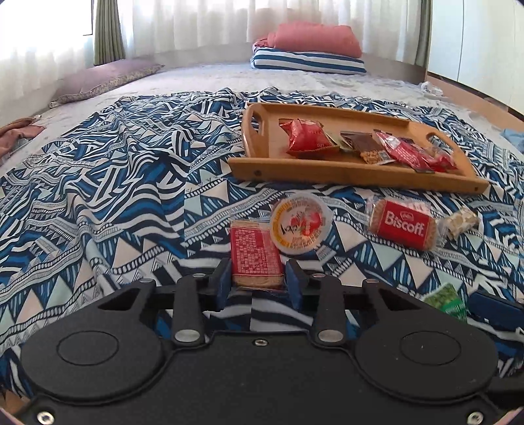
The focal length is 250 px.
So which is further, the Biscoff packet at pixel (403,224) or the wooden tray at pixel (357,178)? The wooden tray
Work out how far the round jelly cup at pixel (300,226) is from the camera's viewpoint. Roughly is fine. 0.18 m
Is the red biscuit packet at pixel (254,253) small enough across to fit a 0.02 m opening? No
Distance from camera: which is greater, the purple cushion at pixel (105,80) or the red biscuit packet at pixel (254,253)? The purple cushion
